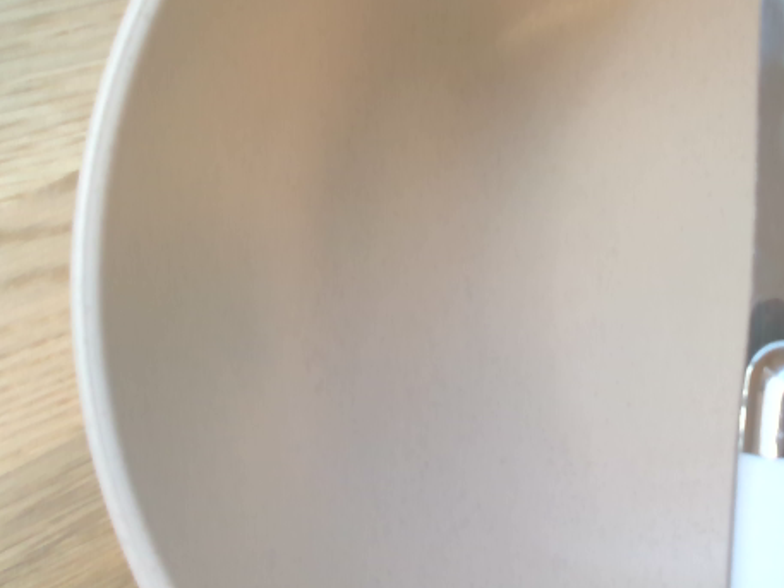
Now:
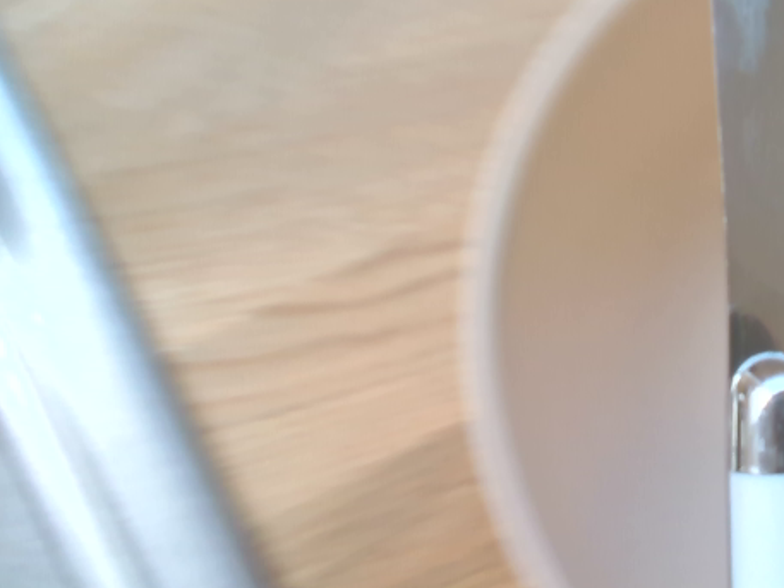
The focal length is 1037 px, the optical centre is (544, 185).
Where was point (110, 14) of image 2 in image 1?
out of view
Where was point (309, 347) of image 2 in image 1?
out of view
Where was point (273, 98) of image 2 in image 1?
out of view
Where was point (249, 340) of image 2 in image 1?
out of view
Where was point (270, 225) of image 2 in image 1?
out of view
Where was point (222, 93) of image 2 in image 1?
out of view
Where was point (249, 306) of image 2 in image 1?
out of view
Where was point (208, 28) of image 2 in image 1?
out of view
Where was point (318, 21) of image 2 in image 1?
out of view
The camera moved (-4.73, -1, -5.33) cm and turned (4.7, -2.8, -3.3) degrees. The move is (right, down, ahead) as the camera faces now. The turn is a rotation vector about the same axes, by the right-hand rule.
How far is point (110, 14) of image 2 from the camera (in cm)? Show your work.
In image 1: out of view, so can't triangulate
Estimated depth ≈ 28.8 cm
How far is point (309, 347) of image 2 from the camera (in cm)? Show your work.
In image 1: out of view, so can't triangulate
Estimated depth ≈ 27.3 cm
